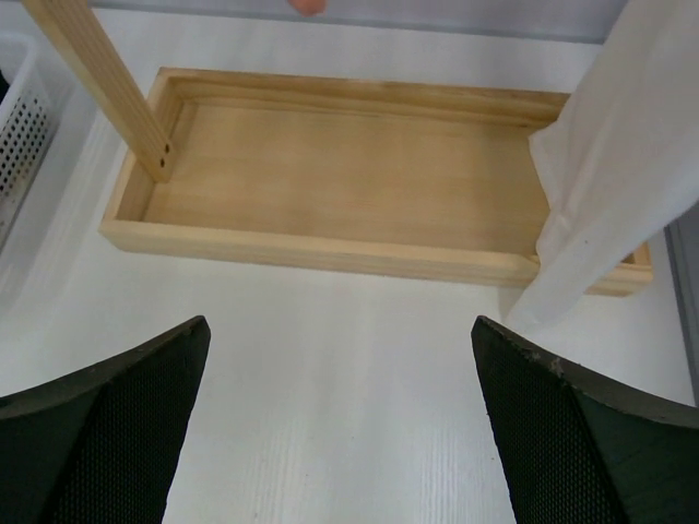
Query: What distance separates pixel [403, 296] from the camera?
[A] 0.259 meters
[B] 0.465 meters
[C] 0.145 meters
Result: [B] 0.465 meters
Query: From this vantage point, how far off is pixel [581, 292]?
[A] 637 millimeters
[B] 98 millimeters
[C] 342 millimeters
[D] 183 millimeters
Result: [C] 342 millimeters
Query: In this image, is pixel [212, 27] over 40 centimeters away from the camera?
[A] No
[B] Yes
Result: [B] Yes
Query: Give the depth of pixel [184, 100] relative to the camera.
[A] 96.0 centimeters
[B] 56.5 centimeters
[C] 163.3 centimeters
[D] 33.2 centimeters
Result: [B] 56.5 centimeters
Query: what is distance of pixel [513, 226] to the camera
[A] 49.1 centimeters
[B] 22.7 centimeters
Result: [A] 49.1 centimeters
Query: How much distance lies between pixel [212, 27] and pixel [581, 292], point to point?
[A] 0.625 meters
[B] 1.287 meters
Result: [A] 0.625 meters
